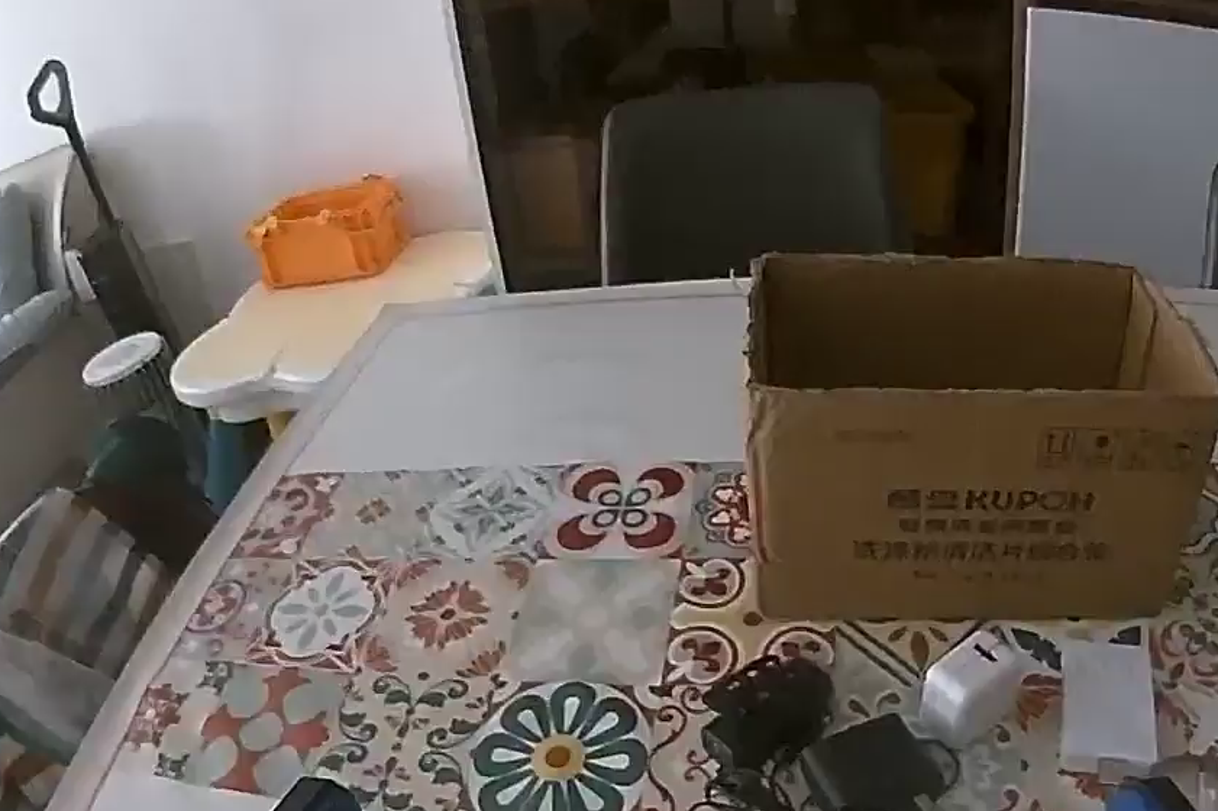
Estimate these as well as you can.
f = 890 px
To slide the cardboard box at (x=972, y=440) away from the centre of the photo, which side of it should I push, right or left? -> left
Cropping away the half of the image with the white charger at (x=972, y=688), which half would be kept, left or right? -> left
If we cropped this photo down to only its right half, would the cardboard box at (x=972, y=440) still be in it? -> yes
